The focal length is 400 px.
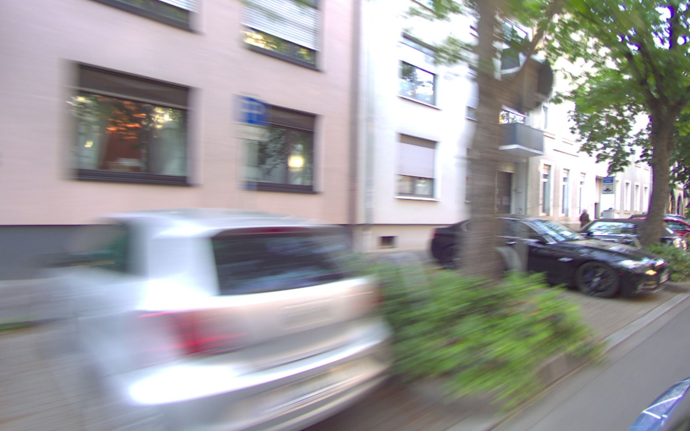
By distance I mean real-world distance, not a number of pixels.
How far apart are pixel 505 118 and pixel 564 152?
19.2m

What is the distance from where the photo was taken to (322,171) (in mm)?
10150

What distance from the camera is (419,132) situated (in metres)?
12.7

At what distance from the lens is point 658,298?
7276 millimetres

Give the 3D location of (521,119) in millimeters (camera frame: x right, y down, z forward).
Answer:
(7960, -4175, 18165)

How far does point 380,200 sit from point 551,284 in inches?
196

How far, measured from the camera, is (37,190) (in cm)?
632

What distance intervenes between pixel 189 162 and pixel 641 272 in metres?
8.63

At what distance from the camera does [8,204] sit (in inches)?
240

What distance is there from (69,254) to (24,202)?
3.97 meters

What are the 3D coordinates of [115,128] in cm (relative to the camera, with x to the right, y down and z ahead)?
(-704, -256, 1199)

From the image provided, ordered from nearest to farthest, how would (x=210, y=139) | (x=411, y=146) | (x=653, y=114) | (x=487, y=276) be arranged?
(x=210, y=139), (x=487, y=276), (x=653, y=114), (x=411, y=146)

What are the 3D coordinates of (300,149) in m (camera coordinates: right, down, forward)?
(-1.18, -1.68, 10.46)

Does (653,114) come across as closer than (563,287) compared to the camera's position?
No

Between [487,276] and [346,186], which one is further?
[346,186]

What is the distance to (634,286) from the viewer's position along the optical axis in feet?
23.2

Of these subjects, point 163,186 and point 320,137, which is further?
point 320,137

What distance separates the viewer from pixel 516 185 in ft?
60.4

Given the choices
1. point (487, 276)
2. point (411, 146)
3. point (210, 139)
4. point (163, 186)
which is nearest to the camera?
point (163, 186)

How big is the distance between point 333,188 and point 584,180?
1916 centimetres

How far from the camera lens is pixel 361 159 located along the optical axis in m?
11.1

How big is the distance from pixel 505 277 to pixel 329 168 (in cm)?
491

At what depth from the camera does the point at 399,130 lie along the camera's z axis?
39.8 ft
